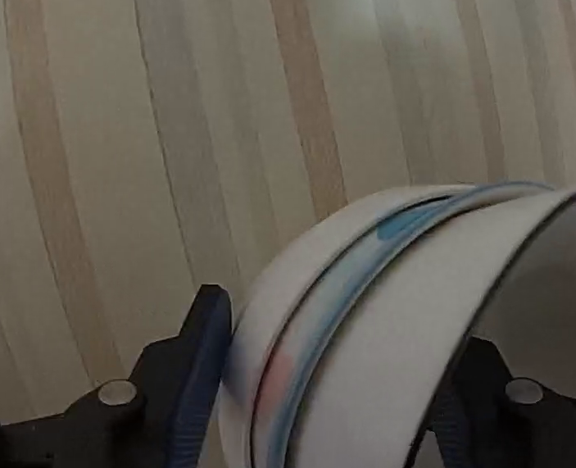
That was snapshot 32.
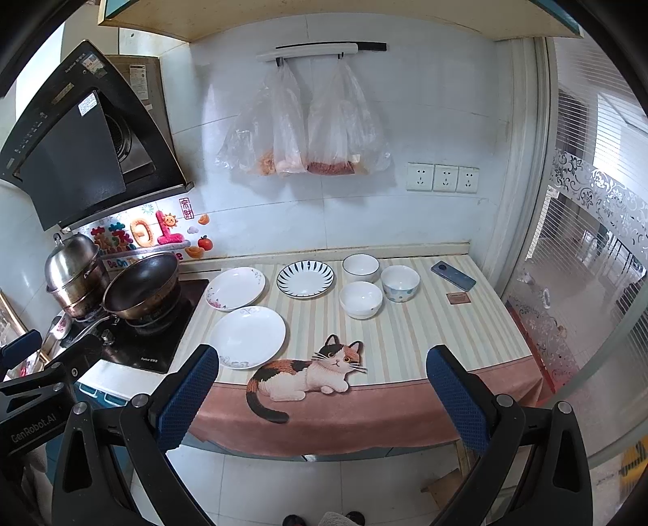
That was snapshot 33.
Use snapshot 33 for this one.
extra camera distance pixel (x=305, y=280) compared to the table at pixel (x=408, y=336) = 208 mm.
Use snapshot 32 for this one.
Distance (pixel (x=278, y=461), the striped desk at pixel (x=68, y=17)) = 128 mm.
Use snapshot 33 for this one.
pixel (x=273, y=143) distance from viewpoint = 575 mm.
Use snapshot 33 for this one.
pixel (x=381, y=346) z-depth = 585 mm.
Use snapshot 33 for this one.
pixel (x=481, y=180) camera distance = 678 mm.
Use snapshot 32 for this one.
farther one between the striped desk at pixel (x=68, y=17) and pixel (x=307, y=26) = Pixel (x=307, y=26).
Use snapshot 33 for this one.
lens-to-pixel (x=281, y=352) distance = 595 mm.
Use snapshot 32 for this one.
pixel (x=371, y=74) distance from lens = 170 mm.
